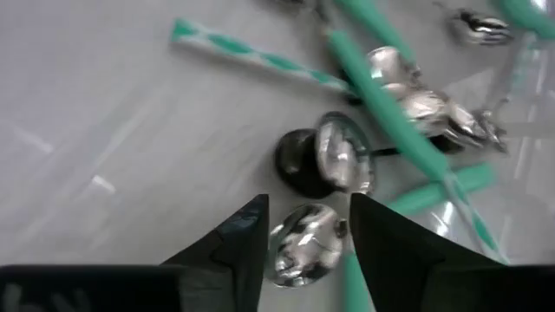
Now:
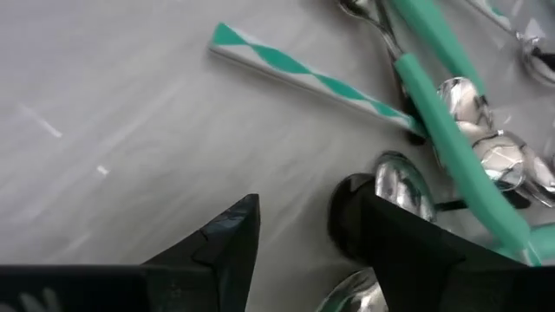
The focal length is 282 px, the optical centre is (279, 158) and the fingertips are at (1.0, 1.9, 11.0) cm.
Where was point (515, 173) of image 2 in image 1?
[440, 122]
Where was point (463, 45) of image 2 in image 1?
[393, 18]
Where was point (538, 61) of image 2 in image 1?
[463, 25]
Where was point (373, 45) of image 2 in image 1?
[310, 25]
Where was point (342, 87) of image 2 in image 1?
[285, 62]
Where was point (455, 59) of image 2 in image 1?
[381, 31]
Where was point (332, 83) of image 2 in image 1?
[276, 60]
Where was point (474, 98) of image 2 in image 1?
[401, 63]
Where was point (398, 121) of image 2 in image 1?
[334, 85]
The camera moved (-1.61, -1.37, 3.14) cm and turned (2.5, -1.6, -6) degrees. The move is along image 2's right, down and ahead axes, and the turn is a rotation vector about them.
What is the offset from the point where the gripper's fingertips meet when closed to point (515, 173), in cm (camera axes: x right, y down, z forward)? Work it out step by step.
Same point in image 1: (440, 122)
Lens distortion: small
Without the rotation = (440, 122) rotated by (-2.5, 1.6, 6) degrees = (452, 152)
Shift in x = 452 - 515 = -63 px
Pixels from centre = 452 - 279 = 173 px
Depth = (focal length × move right - pixels from centre × move ahead) / shift = (282 × (-1.61) - 173 × 3.14) / (-63) = (-454.02 - 543.22) / (-63) = -997.24 / (-63) = 15.8 cm
Right of the camera ≈ 13.4 cm
Down from the camera ≈ 0.9 cm
From the fingertips = (right, down, depth) - fingertips = (13.4, 0.9, 15.8) - (1.0, 1.9, 11.0) = (12.4, -1.0, 4.8) cm
Between the fingers? no
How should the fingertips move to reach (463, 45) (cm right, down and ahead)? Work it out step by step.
Same point in image 1: (393, 18)
Lens distortion: small
Without the rotation = (393, 18) rotated by (-2.5, 1.6, 6) degrees = (413, 44)
Shift in x = 413 - 463 = -50 px
Pixels from centre = 413 - 279 = 134 px
Depth = (focal length × move right - pixels from centre × move ahead) / shift = (282 × (-1.61) - 134 × 3.14) / (-50) = (-454.02 - 420.76) / (-50) = -874.78 / (-50) = 17.5 cm
Right of the camera = (x - centre x) × depth / focal length = (463 - 279) × 17.5 / 282 = 11.4 cm
Down from the camera = (y - centre y) × depth / focal length = (45 - 158) × 17.5 / 282 = -7.0 cm
From the fingertips = (right, down, depth) - fingertips = (11.4, -7.0, 17.5) - (1.0, 1.9, 11.0) = (10.4, -8.9, 6.5) cm
Between the fingers? no
